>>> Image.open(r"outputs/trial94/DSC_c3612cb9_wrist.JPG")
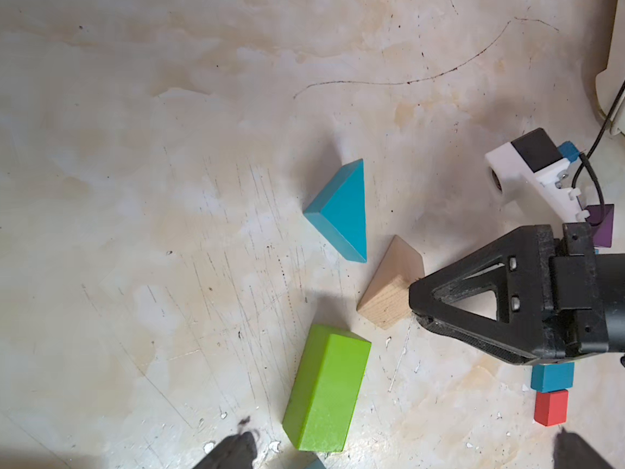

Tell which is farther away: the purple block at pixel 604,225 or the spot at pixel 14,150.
The purple block at pixel 604,225

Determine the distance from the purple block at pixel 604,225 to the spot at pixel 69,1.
41.3 centimeters

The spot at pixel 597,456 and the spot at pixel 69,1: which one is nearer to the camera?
The spot at pixel 597,456

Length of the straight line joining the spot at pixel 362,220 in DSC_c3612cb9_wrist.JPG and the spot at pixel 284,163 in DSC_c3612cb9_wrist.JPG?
5.6 centimeters

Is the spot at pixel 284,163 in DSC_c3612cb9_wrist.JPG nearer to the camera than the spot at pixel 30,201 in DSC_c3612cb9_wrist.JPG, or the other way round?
The spot at pixel 30,201 in DSC_c3612cb9_wrist.JPG

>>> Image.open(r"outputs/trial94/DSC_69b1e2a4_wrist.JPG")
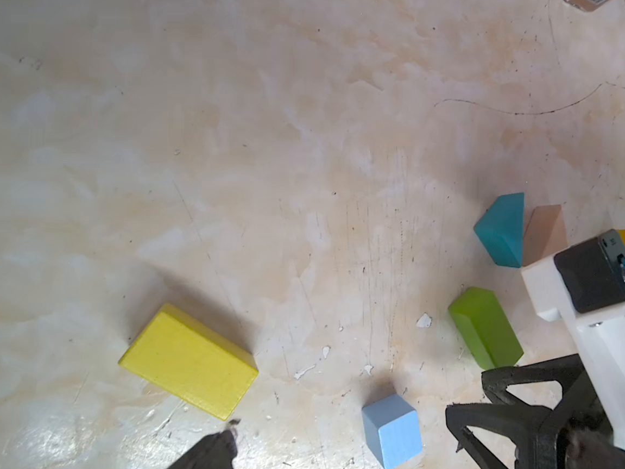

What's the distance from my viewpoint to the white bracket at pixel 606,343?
14.7 centimeters

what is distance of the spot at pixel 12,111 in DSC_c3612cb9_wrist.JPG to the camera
18.6 centimeters

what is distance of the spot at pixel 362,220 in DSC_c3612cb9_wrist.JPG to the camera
21.0 centimeters

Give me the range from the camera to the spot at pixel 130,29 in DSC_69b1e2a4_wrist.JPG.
22.5 centimeters

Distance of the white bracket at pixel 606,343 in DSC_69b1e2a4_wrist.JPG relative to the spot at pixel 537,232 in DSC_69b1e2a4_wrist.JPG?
15.5 centimeters

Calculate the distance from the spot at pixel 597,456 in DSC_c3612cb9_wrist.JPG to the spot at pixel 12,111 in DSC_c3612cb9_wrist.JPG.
23.7 centimeters

